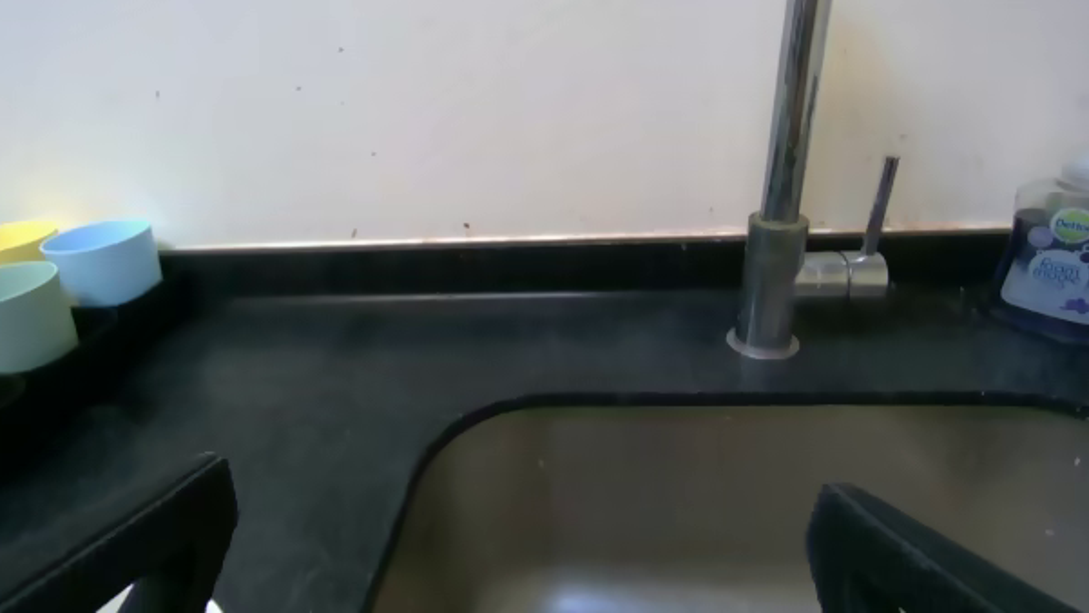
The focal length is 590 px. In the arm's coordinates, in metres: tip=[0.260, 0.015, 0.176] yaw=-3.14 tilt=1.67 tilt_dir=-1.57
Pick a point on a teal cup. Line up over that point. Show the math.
Teal cup: pixel (9, 330)
Going straight down, the gripper lands: below the picture
Gap right in the picture ≈ -0.358 m
Gap up in the picture ≈ 0.223 m
Picture right, in the arm's axes = (cos(yaw), sin(yaw)) = (cos(-3.14), sin(-3.14)) = (-1.000, -0.002)
Picture up, in the arm's axes = (-sin(yaw), cos(yaw)) = (0.002, -1.000)
Move = gap right × picture right + gap up × picture up = -0.358 × (-1.000, -0.002) + 0.223 × (0.002, -1.000) = (0.358, -0.222) m
New position = tip + move = (0.260, 0.015) + (0.358, -0.222) = (0.618, -0.207) m
Distance to move = √(0.358² + (-0.222)²) = 0.421 m
Already lined up (within 0.02 m)? 0.421 ≥ 0.02, so no
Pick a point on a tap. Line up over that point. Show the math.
Tap: pixel (787, 271)
Going straight down, the gripper lands: below the picture
Gap right in the picture ≈ 0.137 m
Gap up in the picture ≈ 0.273 m
Picture right, in the arm's axes = (cos(yaw), sin(yaw)) = (cos(-3.14), sin(-3.14)) = (-1.000, -0.002)
Picture up, in the arm's axes = (-sin(yaw), cos(yaw)) = (0.002, -1.000)
Move = gap right × picture right + gap up × picture up = 0.137 × (-1.000, -0.002) + 0.273 × (0.002, -1.000) = (-0.136, -0.273) m
New position = tip + move = (0.260, 0.015) + (-0.136, -0.273) = (0.124, -0.258) m
Distance to move = √((-0.136)² + (-0.273)²) = 0.305 m
Already lined up (within 0.02 m)? 0.305 ≥ 0.02, so no
